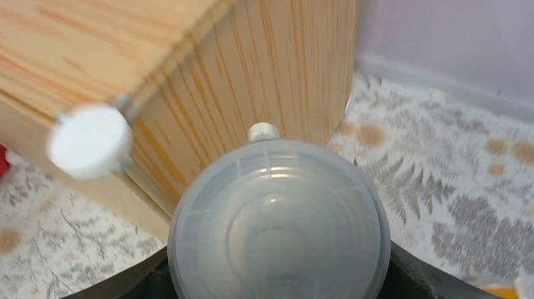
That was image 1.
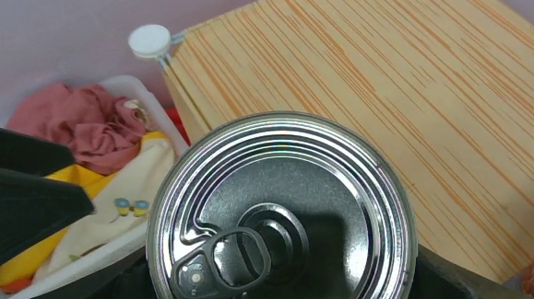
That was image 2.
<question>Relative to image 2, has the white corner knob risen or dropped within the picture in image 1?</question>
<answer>dropped</answer>
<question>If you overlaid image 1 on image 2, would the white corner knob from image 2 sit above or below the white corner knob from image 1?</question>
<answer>above</answer>
